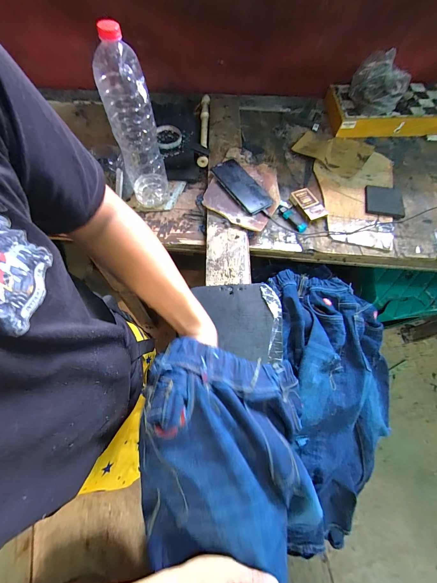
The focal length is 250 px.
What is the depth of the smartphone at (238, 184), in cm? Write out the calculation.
Edge pixels: (216, 164), (263, 211)
Real span across the line of sight ≈ 16.2 cm
Span in the image = √((263 − 216)² + (211 − 164)²) = 66 px
Depth = focal length × real span ÷ span in the image = 250 × 16.2 ÷ 66 = 61.4 cm
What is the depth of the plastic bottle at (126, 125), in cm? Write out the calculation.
Edge pixels: (99, 20), (161, 206)
Real span across the line of sight ≈ 40.3 cm
Span in the image = √((161 − 99)² + (206 − 20)²) = 196 px
Depth = focal length × real span ÷ span in the image = 250 × 40.3 ÷ 196 = 51.4 cm
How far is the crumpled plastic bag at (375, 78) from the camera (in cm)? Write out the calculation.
Edge pixels: (379, 50), (379, 115)
Real span across the line of sight ≈ 18.5 cm
Span in the image = 115 − 50 = 65 px
Depth = focal length × real span ÷ span in the image = 250 × 18.5 ÷ 65 = 71.2 cm
